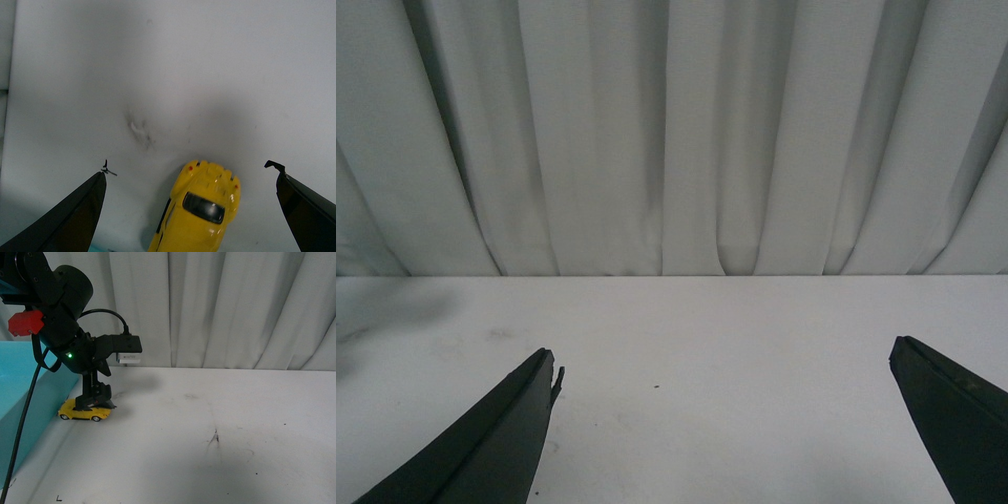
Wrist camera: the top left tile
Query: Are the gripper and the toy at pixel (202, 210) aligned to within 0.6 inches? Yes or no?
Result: no
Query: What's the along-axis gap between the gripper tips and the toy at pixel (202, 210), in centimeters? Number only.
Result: 0.6
